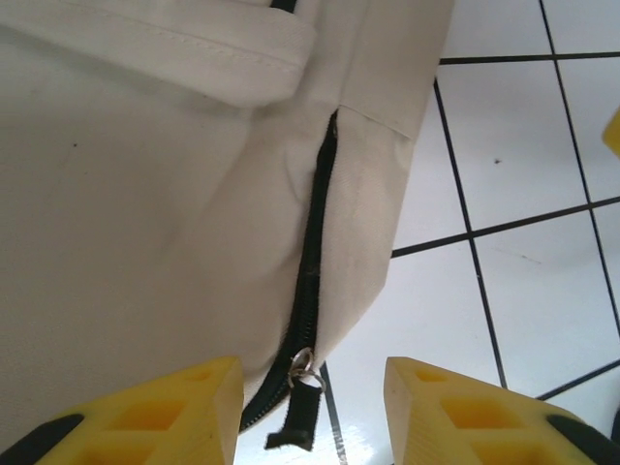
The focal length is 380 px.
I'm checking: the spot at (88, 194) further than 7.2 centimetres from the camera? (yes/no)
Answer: Yes
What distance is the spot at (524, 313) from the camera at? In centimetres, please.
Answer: That's 21.9 centimetres.
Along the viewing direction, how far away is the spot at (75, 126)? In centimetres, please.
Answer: Approximately 13.9 centimetres.
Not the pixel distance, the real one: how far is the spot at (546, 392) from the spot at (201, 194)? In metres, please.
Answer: roughly 0.220 metres
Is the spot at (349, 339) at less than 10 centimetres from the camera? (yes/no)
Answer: No
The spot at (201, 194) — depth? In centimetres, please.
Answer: Roughly 15.0 centimetres.
